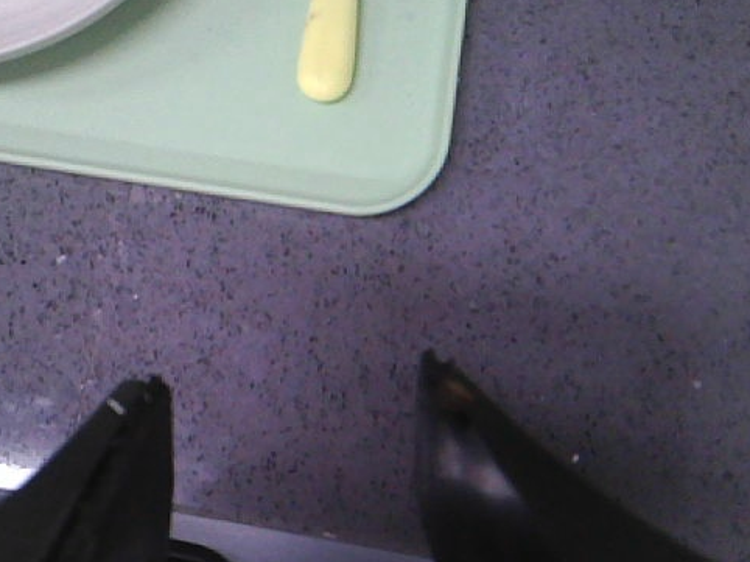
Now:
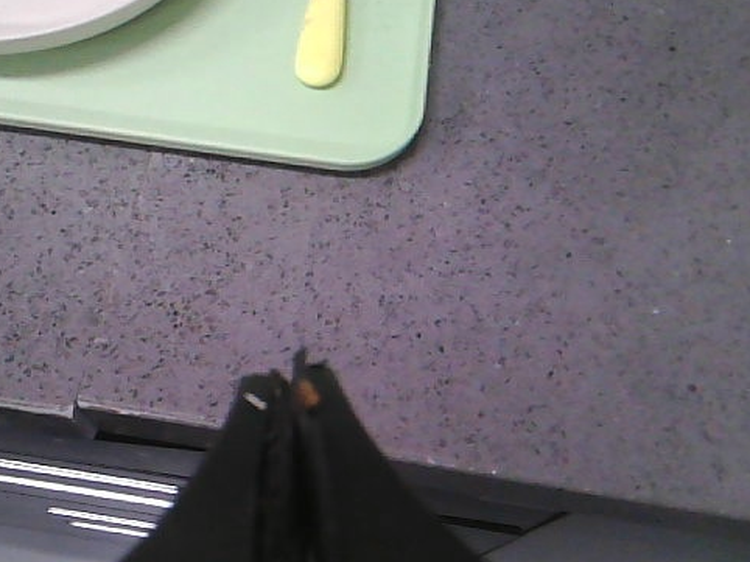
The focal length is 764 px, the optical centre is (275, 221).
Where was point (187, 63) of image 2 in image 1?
[170, 64]
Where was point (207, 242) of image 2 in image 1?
[198, 299]
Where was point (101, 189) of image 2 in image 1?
[76, 232]
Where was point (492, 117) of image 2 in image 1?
[528, 138]
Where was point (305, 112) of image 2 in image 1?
[310, 133]
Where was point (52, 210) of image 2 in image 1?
[21, 260]
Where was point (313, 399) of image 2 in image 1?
on the gripper
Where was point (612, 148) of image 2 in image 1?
[666, 180]
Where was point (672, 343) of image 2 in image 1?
[713, 426]
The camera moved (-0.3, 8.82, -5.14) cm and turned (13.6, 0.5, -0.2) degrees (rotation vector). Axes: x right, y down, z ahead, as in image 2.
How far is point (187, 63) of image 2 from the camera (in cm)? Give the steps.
In image 1: (170, 64)
Lens distortion: small
Without the rotation = (170, 64) rotated by (-13.6, -0.5, 0.2) degrees = (166, 247)
Shift in y = 247 - 63 = 184 px
Pixels from centre = 247 - 221 = 26 px
Depth = (focal length × move down - pixels from centre × move ahead) / shift = (764 × 8.82 - 26 × (-5.14)) / 184 = (6738.48 - (-133.64)) / 184 = 6872.12 / 184 = 37.3 cm
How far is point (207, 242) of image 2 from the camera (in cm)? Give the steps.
In image 1: (198, 299)
Lens distortion: small
Without the rotation = (198, 299) rotated by (-13.6, -0.5, 0.2) degrees = (186, 490)
Shift in y = 490 - 242 = 248 px
Pixels from centre = 490 - 221 = 269 px
Depth = (focal length × move down - pixels from centre × move ahead) / shift = (764 × 8.82 - 269 × (-5.14)) / 248 = (6738.48 - (-1382.66)) / 248 = 8121.14 / 248 = 32.7 cm
